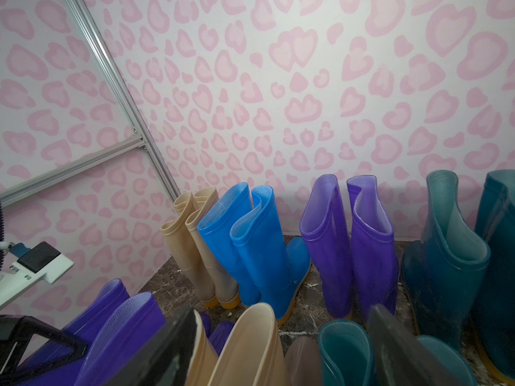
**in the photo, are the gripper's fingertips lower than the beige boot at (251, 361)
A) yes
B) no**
B) no

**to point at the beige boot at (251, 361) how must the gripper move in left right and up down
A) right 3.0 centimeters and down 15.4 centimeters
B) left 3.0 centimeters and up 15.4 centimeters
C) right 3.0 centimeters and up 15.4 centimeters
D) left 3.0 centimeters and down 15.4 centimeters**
D) left 3.0 centimeters and down 15.4 centimeters

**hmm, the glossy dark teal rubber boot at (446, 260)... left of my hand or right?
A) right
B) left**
A) right

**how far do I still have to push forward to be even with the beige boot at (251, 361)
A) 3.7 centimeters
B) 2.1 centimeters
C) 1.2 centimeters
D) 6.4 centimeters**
D) 6.4 centimeters

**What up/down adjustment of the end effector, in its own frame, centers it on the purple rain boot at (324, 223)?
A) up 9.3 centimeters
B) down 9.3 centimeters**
B) down 9.3 centimeters

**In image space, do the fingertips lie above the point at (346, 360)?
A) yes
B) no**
A) yes

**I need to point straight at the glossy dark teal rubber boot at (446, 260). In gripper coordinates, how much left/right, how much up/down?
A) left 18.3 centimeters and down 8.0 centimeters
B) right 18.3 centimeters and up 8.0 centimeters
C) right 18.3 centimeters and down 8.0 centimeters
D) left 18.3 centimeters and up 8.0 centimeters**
C) right 18.3 centimeters and down 8.0 centimeters

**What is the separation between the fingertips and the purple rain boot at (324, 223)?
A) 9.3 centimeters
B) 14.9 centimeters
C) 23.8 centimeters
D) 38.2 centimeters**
C) 23.8 centimeters

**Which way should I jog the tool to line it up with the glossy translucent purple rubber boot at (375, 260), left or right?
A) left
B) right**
B) right

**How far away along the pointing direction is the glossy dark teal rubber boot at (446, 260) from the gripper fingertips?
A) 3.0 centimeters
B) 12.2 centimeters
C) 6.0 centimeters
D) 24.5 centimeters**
B) 12.2 centimeters

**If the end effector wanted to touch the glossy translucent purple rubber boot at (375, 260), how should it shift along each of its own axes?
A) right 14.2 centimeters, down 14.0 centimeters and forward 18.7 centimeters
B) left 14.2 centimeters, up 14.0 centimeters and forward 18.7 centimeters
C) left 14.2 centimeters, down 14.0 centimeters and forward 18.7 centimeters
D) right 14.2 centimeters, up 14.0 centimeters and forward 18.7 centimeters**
A) right 14.2 centimeters, down 14.0 centimeters and forward 18.7 centimeters

